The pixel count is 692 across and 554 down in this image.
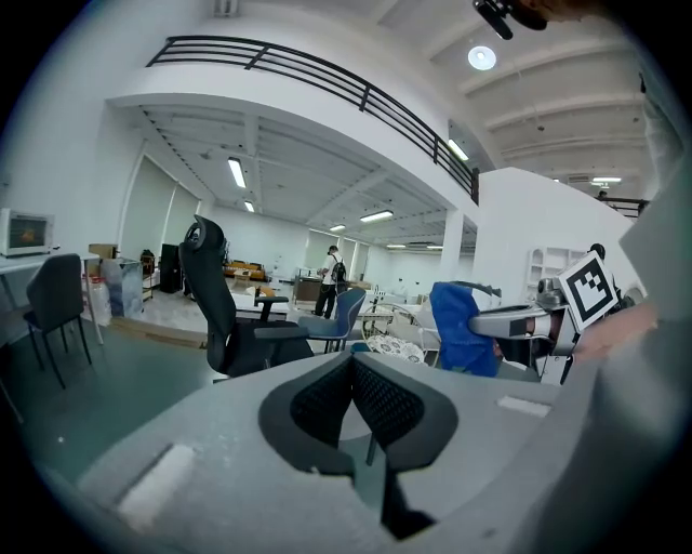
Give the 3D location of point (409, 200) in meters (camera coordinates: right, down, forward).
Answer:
(1.306, -1.555, 3.205)

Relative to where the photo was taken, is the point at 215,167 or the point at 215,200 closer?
the point at 215,167

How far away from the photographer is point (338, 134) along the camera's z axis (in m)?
1.42

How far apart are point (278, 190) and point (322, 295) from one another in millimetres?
2942

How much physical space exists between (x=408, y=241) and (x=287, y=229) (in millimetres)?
4157

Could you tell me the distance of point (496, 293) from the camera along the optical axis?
6.962 ft

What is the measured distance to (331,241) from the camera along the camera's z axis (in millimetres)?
5896

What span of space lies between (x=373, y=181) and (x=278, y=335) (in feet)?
8.58

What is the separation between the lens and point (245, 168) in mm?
2682

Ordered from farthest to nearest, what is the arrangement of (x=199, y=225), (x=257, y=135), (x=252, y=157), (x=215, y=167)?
(x=215, y=167) > (x=252, y=157) > (x=257, y=135) > (x=199, y=225)

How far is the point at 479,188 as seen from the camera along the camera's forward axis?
2.91 metres

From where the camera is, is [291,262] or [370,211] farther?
[291,262]

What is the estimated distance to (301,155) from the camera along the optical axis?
2.23 metres

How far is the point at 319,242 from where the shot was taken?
224.95 inches

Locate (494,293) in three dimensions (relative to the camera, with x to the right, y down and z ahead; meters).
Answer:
(2.357, 0.328, 2.102)

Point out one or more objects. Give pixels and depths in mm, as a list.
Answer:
- cloth (460, 331): 195 mm

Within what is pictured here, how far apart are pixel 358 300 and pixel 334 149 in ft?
7.10

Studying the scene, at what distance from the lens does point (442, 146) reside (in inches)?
95.76
